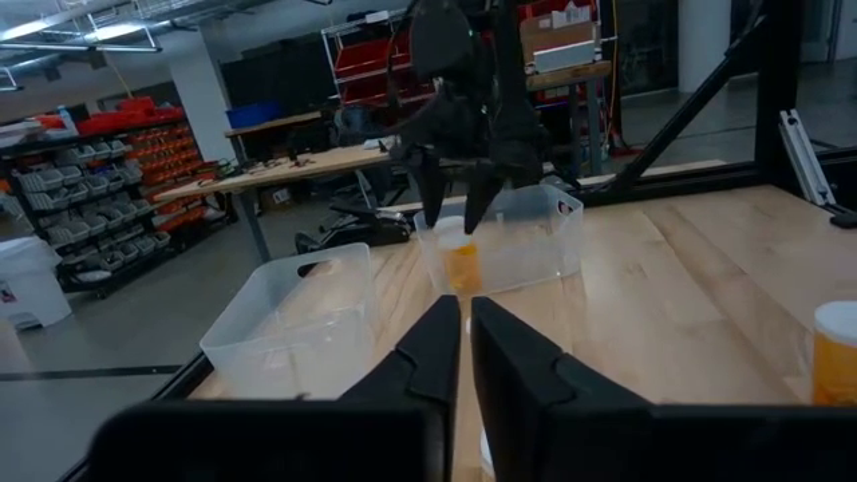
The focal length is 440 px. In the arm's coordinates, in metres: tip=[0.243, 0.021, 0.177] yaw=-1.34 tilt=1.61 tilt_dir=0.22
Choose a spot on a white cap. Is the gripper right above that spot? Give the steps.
White cap: pixel (834, 313)
Spot straight below the gripper: below the picture
Error right in the picture ≈ 0.235 m
Error up in the picture ≈ 0.157 m
Picture right, in the arm's axes = (cos(yaw), sin(yaw)) = (cos(-1.34), sin(-1.34)) = (0.229, -0.973)
Picture up, in the arm's axes = (-sin(yaw), cos(yaw)) = (0.973, 0.229)
Move = error right · picture right + error up · picture up = 0.235 · (0.229, -0.973) + 0.157 · (0.973, 0.229) = (0.207, -0.193) m
New position = tip + move = (0.243, 0.021) + (0.207, -0.193) = (0.450, -0.172) m
Length of the move = √(0.207² + (-0.193)²) = 0.283 m
Lined up (within 0.02 m)? 0.283 ≥ 0.02, so no
